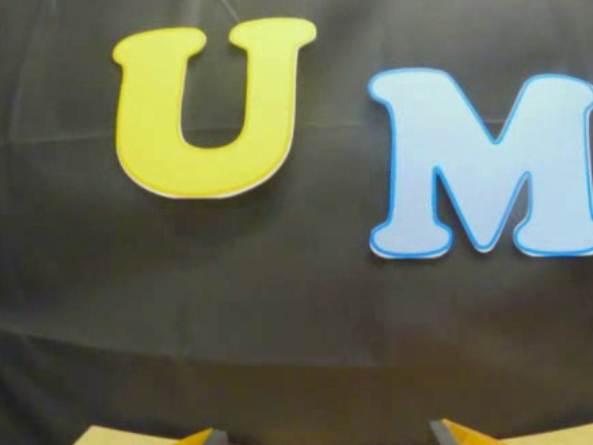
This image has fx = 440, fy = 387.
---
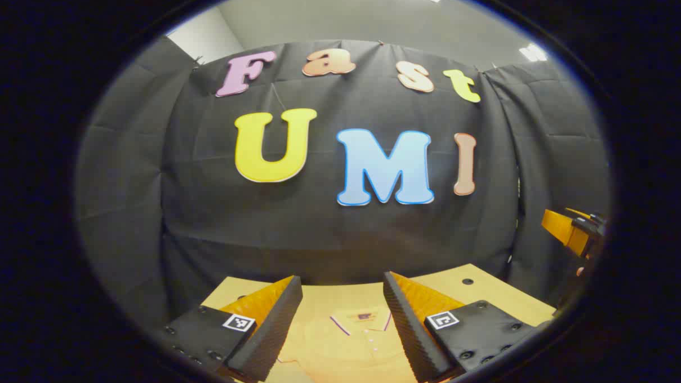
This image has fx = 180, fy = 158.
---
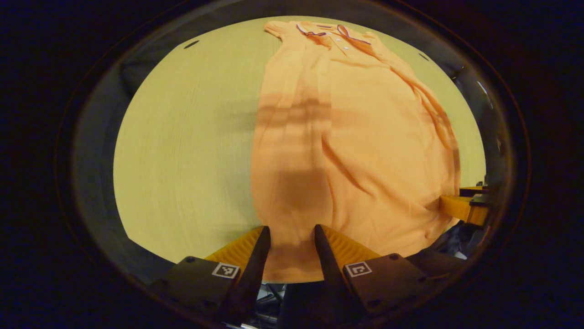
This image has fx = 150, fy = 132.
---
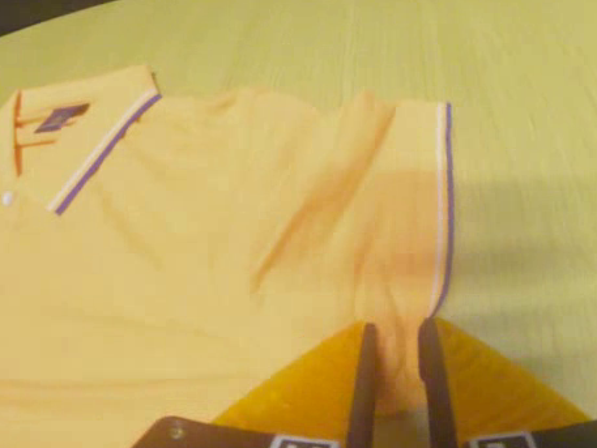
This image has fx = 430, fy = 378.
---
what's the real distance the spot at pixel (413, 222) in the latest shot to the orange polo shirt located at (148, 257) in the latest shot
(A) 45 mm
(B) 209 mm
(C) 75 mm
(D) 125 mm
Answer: (D) 125 mm
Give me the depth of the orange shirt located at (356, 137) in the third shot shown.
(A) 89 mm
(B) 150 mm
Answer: (B) 150 mm
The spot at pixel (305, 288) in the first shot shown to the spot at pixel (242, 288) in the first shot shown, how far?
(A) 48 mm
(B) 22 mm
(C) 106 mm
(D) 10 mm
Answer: (C) 106 mm
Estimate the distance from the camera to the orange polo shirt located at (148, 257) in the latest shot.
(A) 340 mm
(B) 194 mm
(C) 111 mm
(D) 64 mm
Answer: (B) 194 mm
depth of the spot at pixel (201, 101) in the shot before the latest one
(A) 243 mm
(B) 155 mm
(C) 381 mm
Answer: (B) 155 mm
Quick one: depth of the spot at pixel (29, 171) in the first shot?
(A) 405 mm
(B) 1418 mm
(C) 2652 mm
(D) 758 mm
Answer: (D) 758 mm
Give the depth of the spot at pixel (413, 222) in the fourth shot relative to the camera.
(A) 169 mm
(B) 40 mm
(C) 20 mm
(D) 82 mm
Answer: (A) 169 mm
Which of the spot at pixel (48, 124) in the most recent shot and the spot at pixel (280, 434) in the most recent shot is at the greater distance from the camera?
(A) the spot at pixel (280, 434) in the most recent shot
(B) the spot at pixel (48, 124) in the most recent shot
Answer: (B) the spot at pixel (48, 124) in the most recent shot
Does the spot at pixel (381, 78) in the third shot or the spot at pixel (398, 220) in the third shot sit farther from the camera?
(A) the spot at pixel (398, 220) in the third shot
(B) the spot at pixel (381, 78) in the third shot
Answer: (B) the spot at pixel (381, 78) in the third shot
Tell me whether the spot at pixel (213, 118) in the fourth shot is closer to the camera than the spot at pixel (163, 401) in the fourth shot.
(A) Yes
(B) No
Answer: (B) No
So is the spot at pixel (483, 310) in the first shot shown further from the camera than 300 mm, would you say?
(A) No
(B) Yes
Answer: (B) Yes
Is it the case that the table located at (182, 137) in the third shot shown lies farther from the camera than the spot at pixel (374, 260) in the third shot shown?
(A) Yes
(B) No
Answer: (A) Yes
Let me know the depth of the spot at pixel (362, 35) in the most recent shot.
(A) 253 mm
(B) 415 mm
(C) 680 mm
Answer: (A) 253 mm
